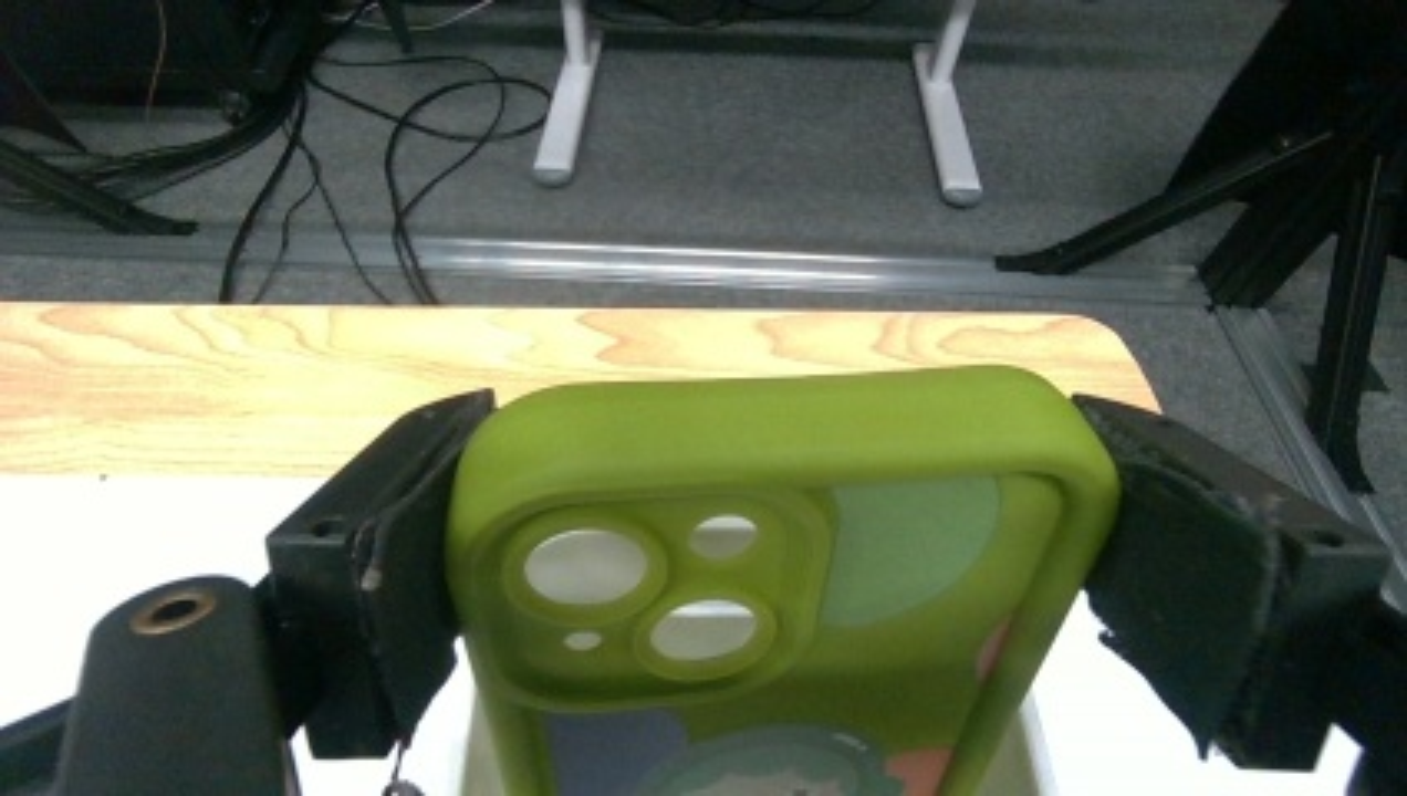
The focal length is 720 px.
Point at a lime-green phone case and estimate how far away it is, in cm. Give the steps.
Position in the image: (768, 562)
Edge pixels: (449, 582), (1080, 582)
Apparent span = 1080 - 449 = 631 px
Real span ≈ 7.0 cm
Depth = focal length * real span / apparent span = 720 * 7.0 / 631 = 8.0 cm
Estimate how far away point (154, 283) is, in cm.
115.6
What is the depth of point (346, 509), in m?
0.07
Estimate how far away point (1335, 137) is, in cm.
96.1
